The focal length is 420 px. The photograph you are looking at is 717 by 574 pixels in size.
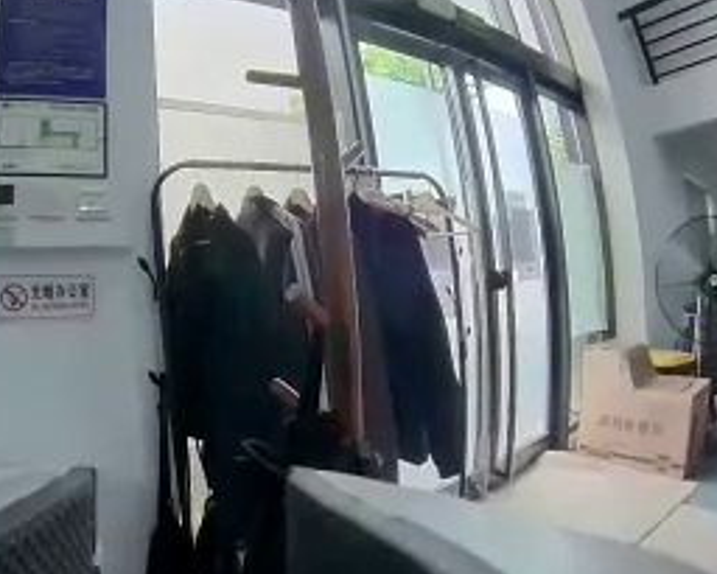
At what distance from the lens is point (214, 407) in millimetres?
894

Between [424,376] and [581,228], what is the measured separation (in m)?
2.69

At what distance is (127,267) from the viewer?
912mm

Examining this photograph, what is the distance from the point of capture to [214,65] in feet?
4.81

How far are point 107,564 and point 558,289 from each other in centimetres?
283.5

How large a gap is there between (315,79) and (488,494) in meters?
2.46

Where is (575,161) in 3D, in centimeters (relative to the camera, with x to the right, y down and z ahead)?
(170.9, -92.3, 331.5)

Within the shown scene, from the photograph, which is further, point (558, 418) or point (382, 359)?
point (558, 418)

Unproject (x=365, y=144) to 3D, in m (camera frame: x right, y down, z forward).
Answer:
(0.050, -0.604, 1.813)

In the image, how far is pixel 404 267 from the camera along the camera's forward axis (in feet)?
3.65

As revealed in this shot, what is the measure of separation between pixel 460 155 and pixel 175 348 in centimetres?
189.5

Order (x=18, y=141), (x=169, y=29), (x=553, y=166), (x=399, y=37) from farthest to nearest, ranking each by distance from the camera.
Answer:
(x=553, y=166)
(x=399, y=37)
(x=169, y=29)
(x=18, y=141)

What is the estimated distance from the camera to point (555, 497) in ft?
7.34

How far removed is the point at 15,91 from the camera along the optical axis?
72.0cm

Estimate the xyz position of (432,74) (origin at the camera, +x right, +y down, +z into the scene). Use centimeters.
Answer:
(45.9, -113.9, 228.3)

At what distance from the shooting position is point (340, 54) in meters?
1.78

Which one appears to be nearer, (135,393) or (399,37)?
(135,393)

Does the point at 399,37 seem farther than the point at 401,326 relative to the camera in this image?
Yes

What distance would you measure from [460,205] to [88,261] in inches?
74.56

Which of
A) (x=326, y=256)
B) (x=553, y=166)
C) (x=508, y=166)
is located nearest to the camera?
(x=326, y=256)

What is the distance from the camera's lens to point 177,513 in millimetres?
930

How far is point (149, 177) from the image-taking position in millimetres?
948

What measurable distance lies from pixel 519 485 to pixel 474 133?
6.361ft
